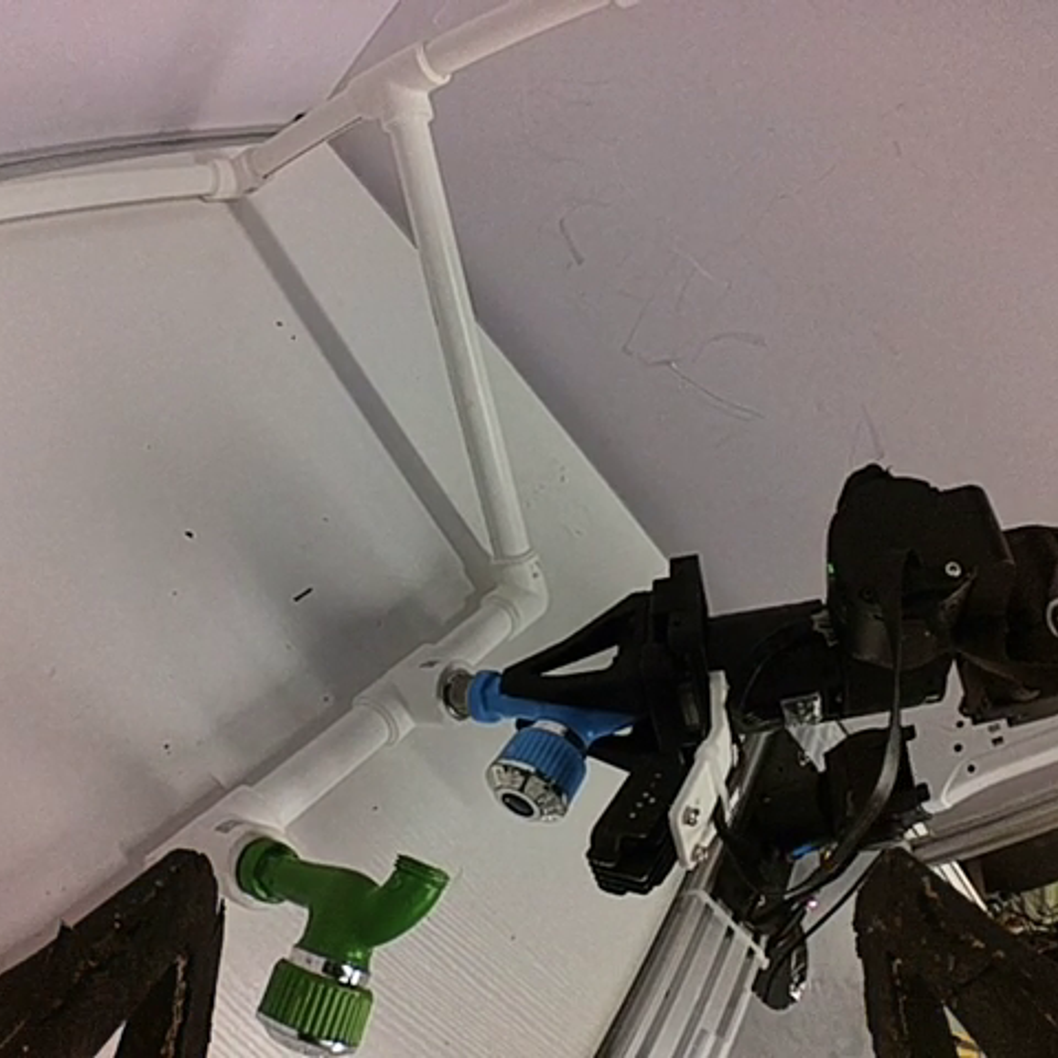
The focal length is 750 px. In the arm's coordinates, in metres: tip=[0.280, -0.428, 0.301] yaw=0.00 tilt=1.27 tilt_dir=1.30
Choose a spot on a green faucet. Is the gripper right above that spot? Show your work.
Green faucet: pixel (316, 1003)
Spot straight below the gripper: (120, 958)
Gap right in the image: about 0.045 m
Gap up in the image: about -0.008 m
Image right, in the arm's axes = (cos(yaw), sin(yaw)) = (cos(0.00), sin(0.00)) = (1.000, 0.000)
Image up, in the arm's axes = (-sin(yaw), cos(yaw)) = (0.000, 1.000)
Move = gap right * image right + gap up * image up = 0.045 * (1.000, 0.000) + (-0.008) * (0.000, 1.000) = (0.045, -0.008) m
Target = tip + move = (0.280, -0.428) + (0.045, -0.008) = (0.325, -0.436) m
Distance to move = sqrt(0.045^2 + (-0.008)^2) = 0.046 m
Lined up (within 0.02 m)? 0.046 >= 0.02, so no
